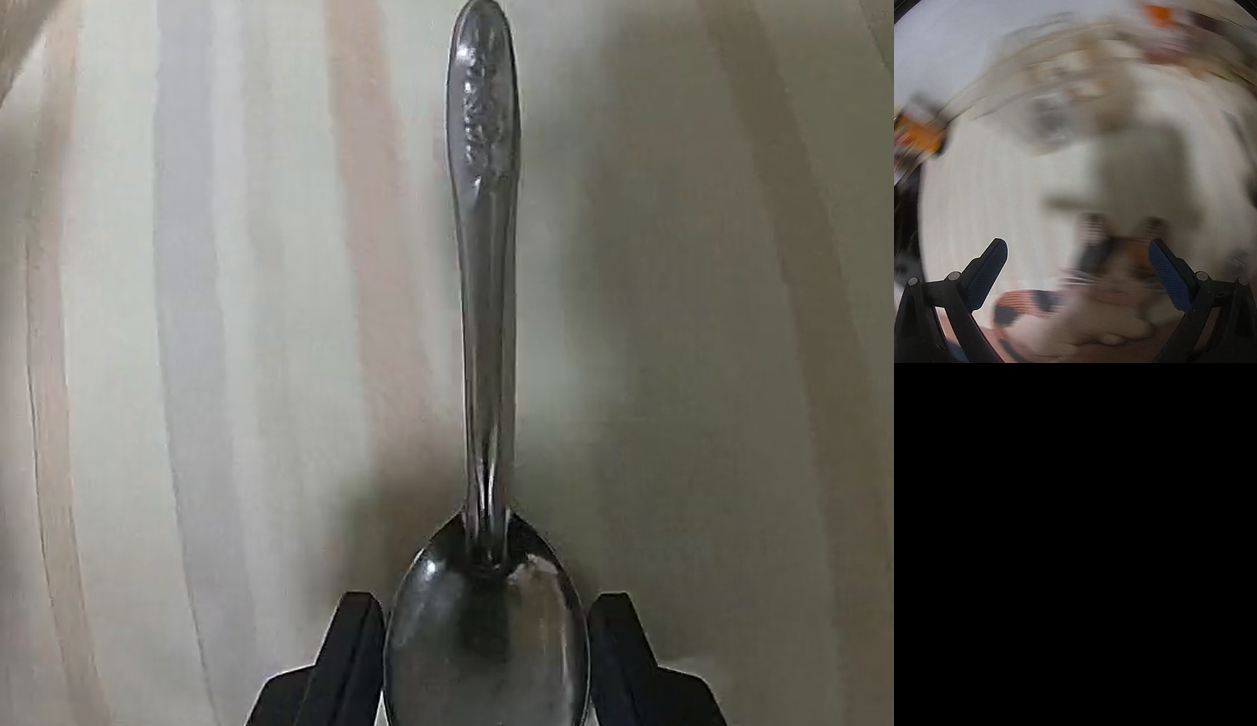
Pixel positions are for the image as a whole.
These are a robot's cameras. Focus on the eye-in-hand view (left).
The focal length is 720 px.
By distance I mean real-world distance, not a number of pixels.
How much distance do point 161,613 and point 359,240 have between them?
82 mm

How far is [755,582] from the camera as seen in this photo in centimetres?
11.1

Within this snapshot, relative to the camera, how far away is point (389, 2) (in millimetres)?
137

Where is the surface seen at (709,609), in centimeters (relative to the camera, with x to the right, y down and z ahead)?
(4.5, 4.1, 11.2)

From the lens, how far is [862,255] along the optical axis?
11.5cm

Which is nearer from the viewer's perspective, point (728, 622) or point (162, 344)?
point (728, 622)

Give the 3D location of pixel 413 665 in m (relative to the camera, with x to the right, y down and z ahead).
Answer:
(-0.006, 0.048, 0.108)

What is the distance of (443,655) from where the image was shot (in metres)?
0.107

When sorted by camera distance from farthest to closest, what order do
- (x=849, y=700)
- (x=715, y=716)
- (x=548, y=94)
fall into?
(x=548, y=94)
(x=849, y=700)
(x=715, y=716)

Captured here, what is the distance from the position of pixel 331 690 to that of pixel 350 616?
0.018 m

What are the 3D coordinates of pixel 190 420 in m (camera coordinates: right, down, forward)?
(-0.049, 0.010, 0.131)

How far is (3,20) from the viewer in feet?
0.511

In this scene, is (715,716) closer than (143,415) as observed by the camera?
Yes

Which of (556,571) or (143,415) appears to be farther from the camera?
(143,415)

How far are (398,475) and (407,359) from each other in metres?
0.020

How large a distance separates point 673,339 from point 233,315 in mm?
80

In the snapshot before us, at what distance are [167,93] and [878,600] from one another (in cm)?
17.3

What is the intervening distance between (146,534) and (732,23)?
0.153m

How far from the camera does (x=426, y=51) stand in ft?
0.439

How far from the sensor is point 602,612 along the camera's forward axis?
0.340 feet

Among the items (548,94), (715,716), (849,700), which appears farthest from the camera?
(548,94)

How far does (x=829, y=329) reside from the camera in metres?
0.114

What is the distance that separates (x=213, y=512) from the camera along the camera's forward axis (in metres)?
0.129
